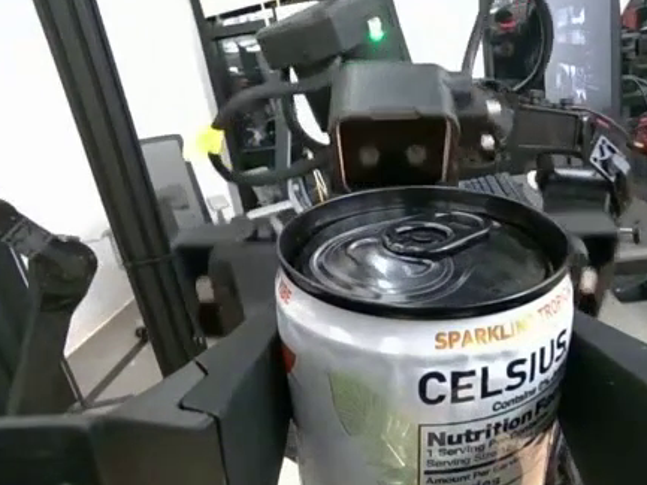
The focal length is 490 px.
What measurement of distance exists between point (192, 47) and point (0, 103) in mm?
1244

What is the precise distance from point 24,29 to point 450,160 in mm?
3064

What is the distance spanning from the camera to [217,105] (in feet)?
11.197

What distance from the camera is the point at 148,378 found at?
8.713 ft

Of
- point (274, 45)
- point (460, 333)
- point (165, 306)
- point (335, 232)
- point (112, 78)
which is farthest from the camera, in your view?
point (165, 306)

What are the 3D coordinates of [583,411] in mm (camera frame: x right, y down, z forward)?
(47, 30, 82)

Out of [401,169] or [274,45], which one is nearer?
[401,169]

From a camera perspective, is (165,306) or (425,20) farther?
(425,20)

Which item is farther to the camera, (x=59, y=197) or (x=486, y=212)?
(x=59, y=197)

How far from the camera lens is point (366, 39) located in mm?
230

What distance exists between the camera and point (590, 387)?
3.11 inches

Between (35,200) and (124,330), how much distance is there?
41.20 inches

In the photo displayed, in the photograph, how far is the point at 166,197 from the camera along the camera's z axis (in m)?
3.139

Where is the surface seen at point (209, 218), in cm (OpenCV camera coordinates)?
(-70.4, -15.4, 317.4)

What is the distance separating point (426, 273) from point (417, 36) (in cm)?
313.1

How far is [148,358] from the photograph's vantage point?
283.7 cm

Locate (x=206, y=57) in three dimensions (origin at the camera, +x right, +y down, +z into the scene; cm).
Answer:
(-76.7, -124.4, 333.1)

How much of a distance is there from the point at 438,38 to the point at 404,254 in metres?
3.124

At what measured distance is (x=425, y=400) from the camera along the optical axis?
7.1 centimetres

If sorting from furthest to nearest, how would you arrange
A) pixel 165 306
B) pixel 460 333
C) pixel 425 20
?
pixel 425 20
pixel 165 306
pixel 460 333

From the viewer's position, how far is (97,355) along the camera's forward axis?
3.000 m

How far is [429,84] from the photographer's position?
0.606 feet
